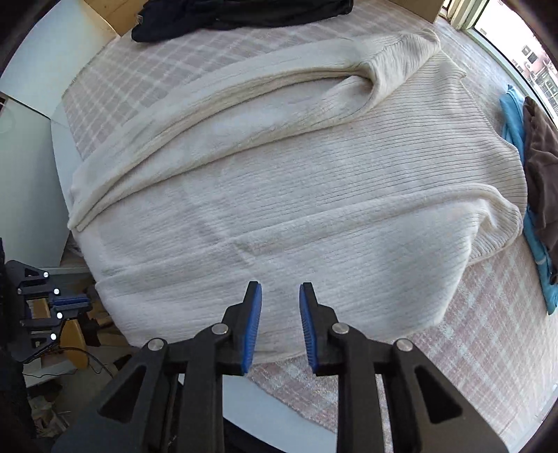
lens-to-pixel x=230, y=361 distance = 61 millimeters.
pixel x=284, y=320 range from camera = 166 millimeters.
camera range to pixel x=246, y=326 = 78 millimeters.
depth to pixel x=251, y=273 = 172 millimeters.
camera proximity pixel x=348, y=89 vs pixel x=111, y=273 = Pixel x=348, y=89.
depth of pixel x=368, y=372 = 49 millimeters.
